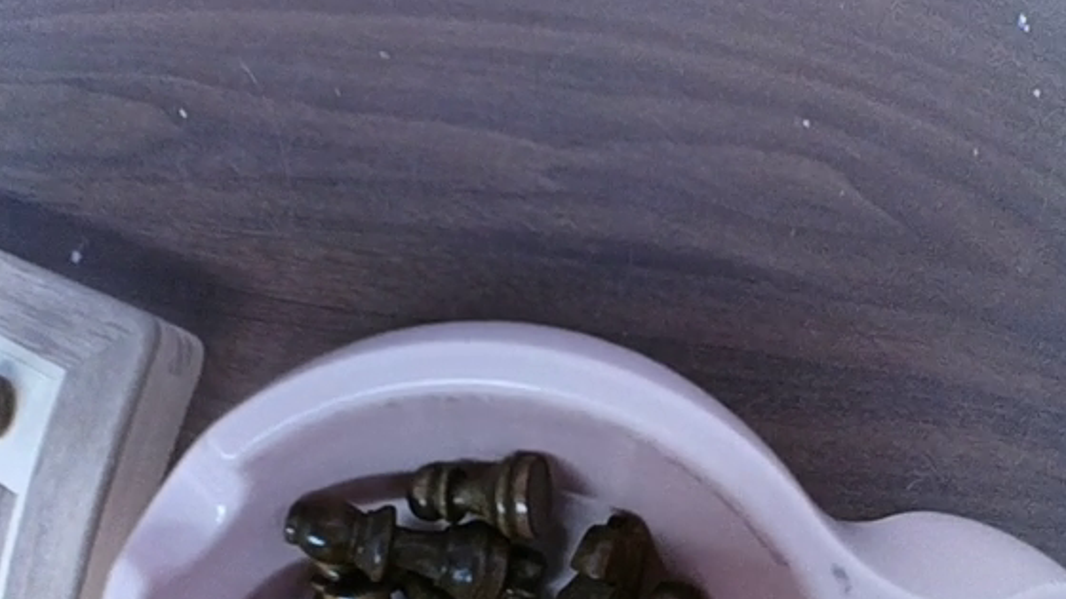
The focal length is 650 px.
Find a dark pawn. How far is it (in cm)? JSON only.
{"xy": [509, 495], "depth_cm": 11.4}
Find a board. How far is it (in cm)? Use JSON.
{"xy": [6, 529], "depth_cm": 12.5}
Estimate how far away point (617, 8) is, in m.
0.164
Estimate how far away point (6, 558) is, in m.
0.123
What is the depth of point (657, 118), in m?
0.157
